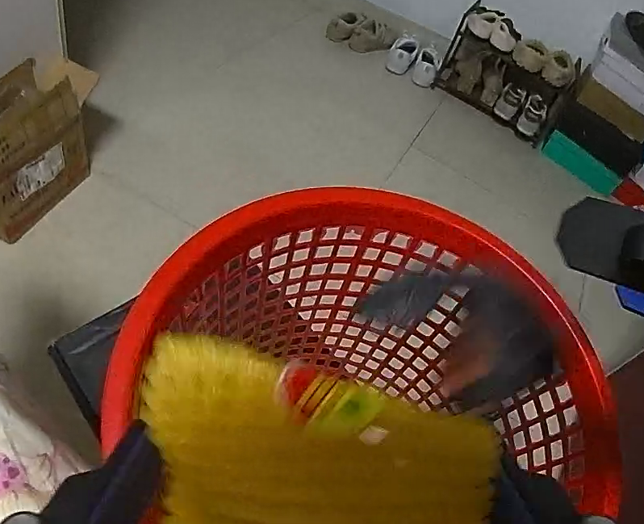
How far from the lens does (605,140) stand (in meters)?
1.351

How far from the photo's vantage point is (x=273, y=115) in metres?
1.275

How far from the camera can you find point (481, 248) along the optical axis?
0.731ft

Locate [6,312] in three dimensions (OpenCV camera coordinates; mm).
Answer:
(-593, 85, 800)

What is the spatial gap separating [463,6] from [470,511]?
1.768 meters

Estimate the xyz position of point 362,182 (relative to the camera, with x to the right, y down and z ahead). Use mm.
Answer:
(100, -195, 1203)

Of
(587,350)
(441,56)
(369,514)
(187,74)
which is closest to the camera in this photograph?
(369,514)

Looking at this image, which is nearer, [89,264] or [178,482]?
[178,482]

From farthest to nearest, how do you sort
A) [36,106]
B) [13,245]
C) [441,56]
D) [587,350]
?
[441,56] → [13,245] → [36,106] → [587,350]

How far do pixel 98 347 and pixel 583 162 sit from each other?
5.036ft

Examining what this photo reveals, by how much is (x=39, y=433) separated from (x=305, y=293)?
0.477 feet

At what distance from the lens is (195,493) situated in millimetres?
100

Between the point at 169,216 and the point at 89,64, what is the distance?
0.657m

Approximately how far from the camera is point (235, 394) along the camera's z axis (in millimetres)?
105

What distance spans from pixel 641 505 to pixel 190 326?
0.695 m

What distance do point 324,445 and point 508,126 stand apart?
1624 mm

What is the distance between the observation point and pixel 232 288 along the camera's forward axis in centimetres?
21.0

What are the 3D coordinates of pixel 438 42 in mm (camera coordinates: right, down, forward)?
(411, -776, 1598)

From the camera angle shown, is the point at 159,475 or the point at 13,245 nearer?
the point at 159,475

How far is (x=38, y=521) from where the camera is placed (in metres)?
0.066

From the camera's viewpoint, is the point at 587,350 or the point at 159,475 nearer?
the point at 159,475

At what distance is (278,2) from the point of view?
5.514ft

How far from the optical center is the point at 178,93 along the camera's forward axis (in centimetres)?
125.1
